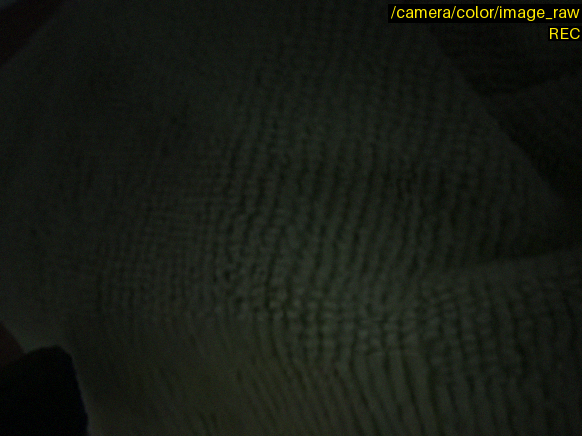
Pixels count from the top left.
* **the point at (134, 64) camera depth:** 10.7 centimeters.
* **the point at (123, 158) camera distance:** 10.4 centimeters.
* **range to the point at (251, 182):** 9.1 centimeters.
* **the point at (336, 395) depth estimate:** 8.5 centimeters.
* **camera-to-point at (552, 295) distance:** 7.4 centimeters.
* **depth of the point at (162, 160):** 10.0 centimeters.
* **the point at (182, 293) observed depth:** 9.4 centimeters.
